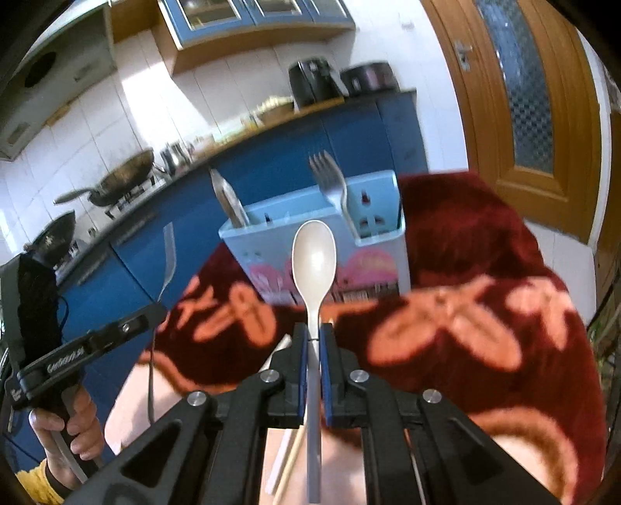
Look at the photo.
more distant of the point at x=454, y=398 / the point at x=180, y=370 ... The point at x=180, y=370.
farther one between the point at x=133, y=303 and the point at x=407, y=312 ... The point at x=133, y=303.
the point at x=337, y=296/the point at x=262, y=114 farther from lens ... The point at x=262, y=114.
